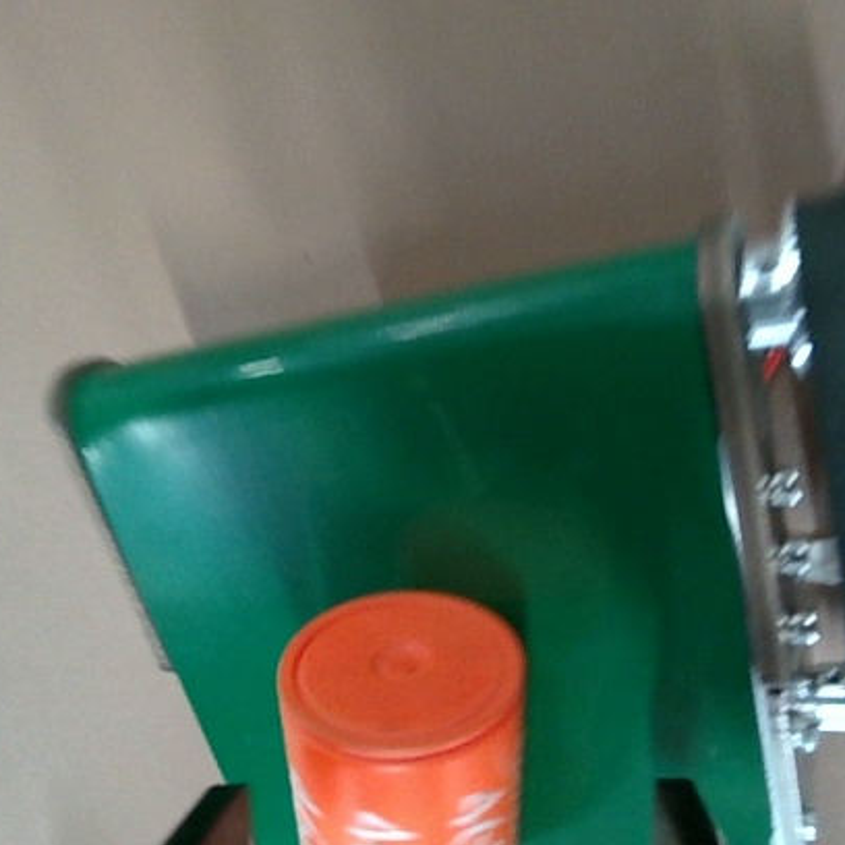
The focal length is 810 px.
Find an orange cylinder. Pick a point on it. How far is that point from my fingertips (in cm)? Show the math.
Where the fingertips would meet: at (455, 809), depth ≈ 16.4 cm
Orange cylinder: at (400, 684), depth ≈ 14.3 cm
Forward = object depth - fingertip depth = 14.3 - 16.4 = -2.1 cm
Right of the fingertips ≈ -0.8 cm
Down from the fingertips ≈ -3.0 cm
Distance = sqrt(forward^2 + right^2 + down^2) = sqrt((-2.1)^2 + (-0.8)^2 + (-3.0)^2) = 3.7 cm
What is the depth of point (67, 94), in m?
0.232
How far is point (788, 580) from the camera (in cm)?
14.9
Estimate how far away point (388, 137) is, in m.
0.203
